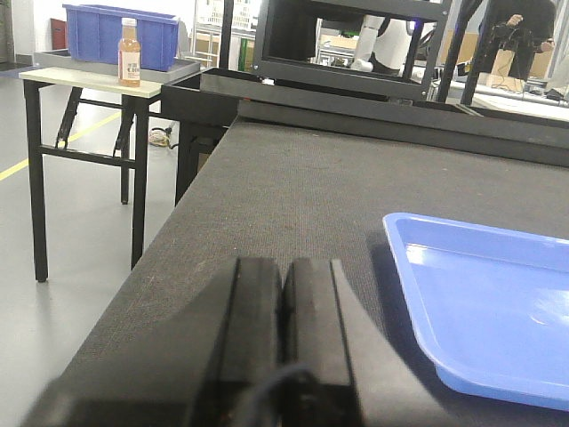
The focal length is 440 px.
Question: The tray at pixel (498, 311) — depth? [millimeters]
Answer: 399 millimeters.

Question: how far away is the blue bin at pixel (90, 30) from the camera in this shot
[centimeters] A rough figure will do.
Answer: Around 147 centimeters.

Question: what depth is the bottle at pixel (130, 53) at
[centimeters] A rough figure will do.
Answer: Approximately 134 centimeters.

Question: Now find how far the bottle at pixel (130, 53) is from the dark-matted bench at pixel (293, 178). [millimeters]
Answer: Roughly 904 millimeters in a straight line.

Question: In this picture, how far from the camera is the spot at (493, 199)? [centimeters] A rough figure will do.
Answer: Depth: 71 centimeters.

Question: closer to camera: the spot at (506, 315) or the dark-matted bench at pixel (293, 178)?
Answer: Should be the spot at (506, 315).

